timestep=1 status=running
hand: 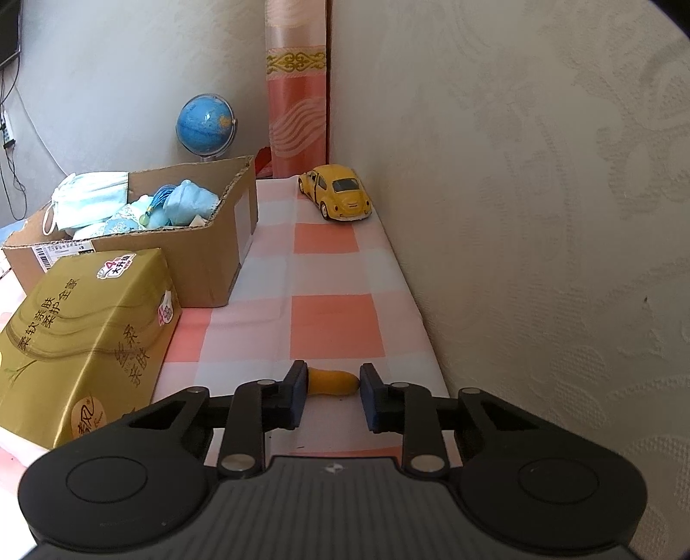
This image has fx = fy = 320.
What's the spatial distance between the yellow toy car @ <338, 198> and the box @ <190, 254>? About 16.7cm apart.
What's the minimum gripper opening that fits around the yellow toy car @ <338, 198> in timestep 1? That'd be about 5.3cm.
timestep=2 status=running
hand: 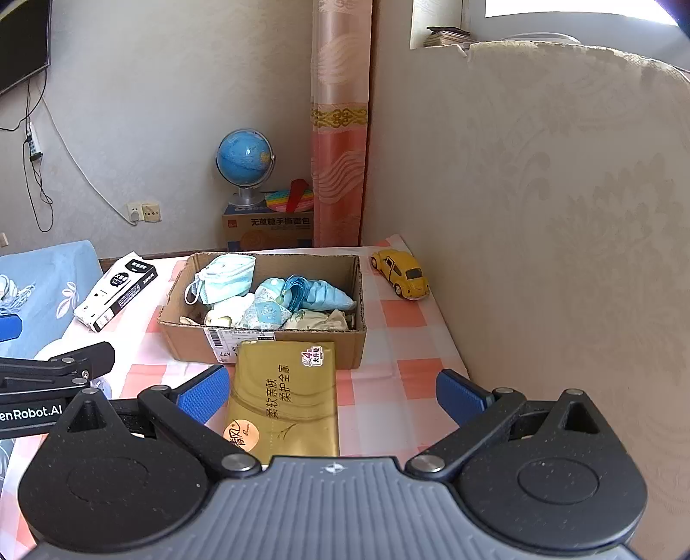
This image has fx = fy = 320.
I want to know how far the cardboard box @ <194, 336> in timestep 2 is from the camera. The depth is 32.0cm.
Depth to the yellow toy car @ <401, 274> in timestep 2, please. Close to 45.5cm.
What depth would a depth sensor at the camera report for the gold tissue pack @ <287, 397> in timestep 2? It's 26.1cm away.
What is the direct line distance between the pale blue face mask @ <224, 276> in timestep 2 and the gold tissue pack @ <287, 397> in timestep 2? They're about 17.4cm apart.
